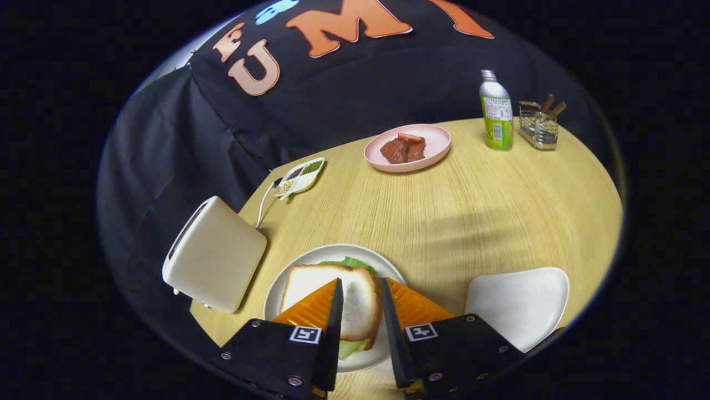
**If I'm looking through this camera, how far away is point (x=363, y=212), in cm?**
~32.8 cm

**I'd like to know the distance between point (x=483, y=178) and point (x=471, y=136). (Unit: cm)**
~18.1 cm

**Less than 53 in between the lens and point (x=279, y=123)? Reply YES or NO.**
YES

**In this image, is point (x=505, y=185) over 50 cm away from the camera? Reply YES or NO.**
NO

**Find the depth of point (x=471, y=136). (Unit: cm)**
~35.6 cm

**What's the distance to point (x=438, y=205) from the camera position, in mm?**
~266 mm

